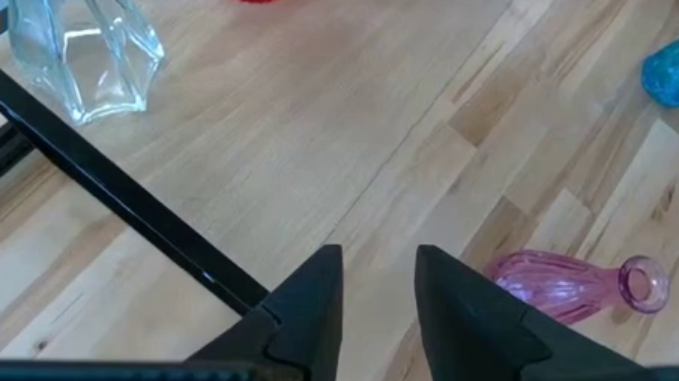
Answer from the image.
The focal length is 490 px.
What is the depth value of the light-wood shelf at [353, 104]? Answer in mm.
279 mm
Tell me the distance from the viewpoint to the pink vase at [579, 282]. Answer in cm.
33.5 cm
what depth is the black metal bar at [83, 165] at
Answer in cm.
21.1 cm
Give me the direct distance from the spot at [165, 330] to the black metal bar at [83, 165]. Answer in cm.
19.3 cm
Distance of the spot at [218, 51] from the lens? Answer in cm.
26.9 cm
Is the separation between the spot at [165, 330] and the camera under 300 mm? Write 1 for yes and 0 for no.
0
